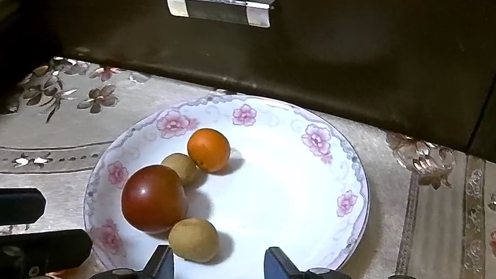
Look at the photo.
Determine the distance from the dark red tomato located at <153, 199> to the white floral plate located at <292, 189>. (Unit: cm) Round it. Use a full sentence.
A string stretched from the dark red tomato located at <153, 199> to the white floral plate located at <292, 189> would measure 10 centimeters.
Hey, how wide's the dark red tomato (cm)? Round it. Use a full sentence.
The width of the dark red tomato is 4 centimeters.
What's the depth of the white floral plate in this frame (cm)? Round it. Use a full sentence.
From where the picture was taken, the white floral plate is about 25 centimeters away.
